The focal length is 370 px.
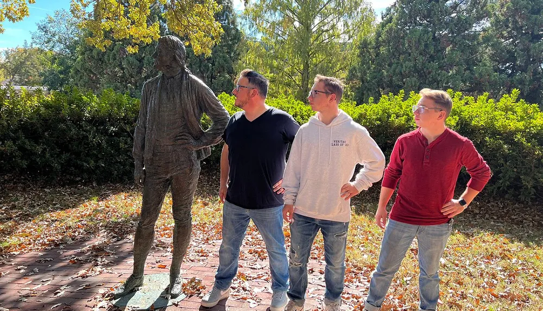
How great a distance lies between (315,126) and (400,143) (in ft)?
2.33

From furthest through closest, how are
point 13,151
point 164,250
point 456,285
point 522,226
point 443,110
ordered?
point 13,151 > point 522,226 > point 164,250 > point 456,285 > point 443,110

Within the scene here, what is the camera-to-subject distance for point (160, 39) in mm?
3223

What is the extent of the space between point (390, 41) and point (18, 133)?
1992 centimetres

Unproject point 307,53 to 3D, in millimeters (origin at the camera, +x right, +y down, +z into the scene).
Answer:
(1760, -4975, 18000)

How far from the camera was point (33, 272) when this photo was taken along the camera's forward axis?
4.33 meters

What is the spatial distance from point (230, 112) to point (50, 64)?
31.1 meters

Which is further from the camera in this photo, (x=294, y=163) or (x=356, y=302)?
(x=356, y=302)

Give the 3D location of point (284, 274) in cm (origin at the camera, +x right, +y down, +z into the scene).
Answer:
(11, 104, 323)

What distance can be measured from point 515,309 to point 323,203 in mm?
2518

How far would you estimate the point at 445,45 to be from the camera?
21.4 m

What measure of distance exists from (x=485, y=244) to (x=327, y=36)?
14.7 meters

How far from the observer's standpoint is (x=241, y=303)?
3.45 meters

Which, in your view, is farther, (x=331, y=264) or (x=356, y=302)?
(x=356, y=302)

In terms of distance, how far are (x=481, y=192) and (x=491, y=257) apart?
3654mm

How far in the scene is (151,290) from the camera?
3516 millimetres

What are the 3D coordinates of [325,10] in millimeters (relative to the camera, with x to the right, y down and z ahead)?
(2626, -7047, 17953)

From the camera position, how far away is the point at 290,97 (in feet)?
36.2

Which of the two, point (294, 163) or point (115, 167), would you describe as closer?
point (294, 163)

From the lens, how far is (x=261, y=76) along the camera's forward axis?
3.30 m

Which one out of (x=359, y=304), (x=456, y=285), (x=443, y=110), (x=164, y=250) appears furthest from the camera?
(x=164, y=250)

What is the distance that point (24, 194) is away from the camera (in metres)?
8.34

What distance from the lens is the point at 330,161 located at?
9.41 ft
